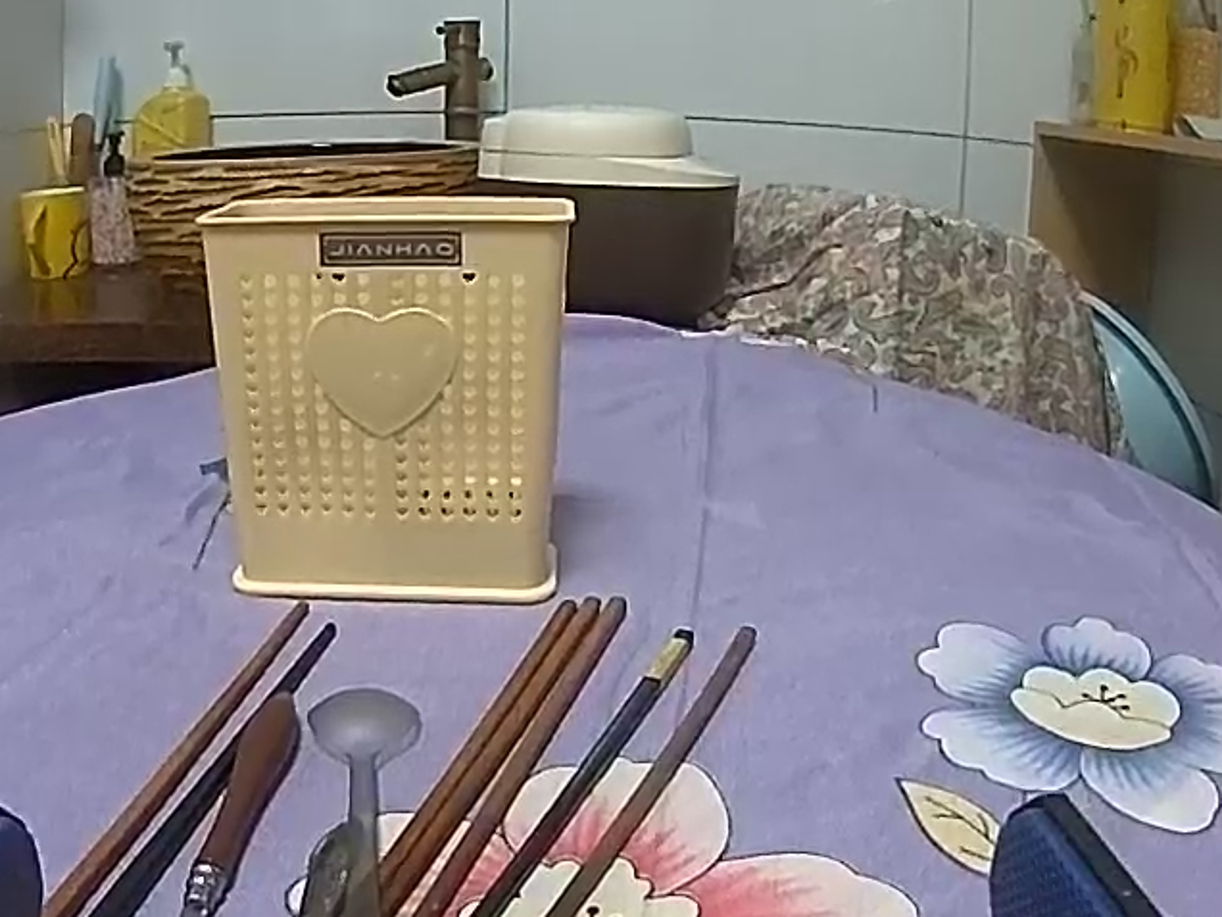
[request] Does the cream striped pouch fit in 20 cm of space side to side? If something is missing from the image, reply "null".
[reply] null
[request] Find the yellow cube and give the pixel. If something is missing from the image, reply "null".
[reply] null
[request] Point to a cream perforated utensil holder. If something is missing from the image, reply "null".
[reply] (x=391, y=400)
